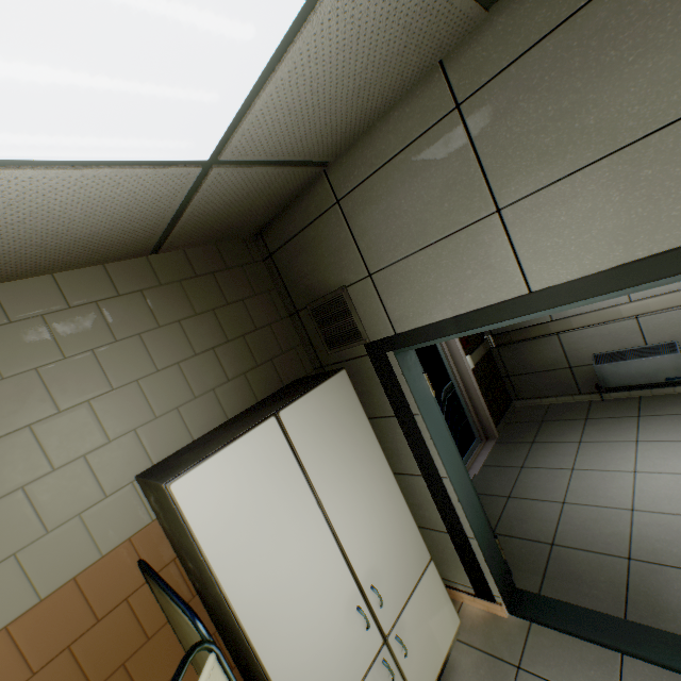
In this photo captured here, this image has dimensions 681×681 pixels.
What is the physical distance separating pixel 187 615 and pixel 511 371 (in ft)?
16.4

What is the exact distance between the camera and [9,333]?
5.49ft

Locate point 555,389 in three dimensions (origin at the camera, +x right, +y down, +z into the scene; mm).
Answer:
(3016, 693, 4766)

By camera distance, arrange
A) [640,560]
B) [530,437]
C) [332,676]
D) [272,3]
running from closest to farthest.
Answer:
[272,3] < [332,676] < [640,560] < [530,437]

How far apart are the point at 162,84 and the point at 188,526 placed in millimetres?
1603

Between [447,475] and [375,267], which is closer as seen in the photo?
[375,267]

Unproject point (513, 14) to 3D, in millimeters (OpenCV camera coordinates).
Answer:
(651, -1227, 1281)

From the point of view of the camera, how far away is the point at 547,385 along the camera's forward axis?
190 inches

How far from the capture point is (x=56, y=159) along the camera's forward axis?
3.53ft

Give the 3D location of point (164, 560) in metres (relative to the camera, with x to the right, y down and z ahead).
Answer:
(-0.97, 1.21, 1.88)

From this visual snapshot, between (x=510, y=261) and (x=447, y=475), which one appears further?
(x=447, y=475)

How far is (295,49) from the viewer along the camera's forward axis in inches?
42.2

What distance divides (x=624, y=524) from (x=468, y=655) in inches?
62.8

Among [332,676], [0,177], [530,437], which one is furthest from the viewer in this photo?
[530,437]

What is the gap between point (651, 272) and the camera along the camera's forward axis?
129 centimetres

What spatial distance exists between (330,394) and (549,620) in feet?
6.95

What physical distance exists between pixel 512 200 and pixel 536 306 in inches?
19.4

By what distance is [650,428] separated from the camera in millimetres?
3564

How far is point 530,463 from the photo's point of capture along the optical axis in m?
3.85

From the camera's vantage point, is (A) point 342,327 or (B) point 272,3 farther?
(A) point 342,327

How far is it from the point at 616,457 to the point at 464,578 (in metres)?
2.08

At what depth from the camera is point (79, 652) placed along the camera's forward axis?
1585 millimetres

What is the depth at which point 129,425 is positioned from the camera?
192 centimetres
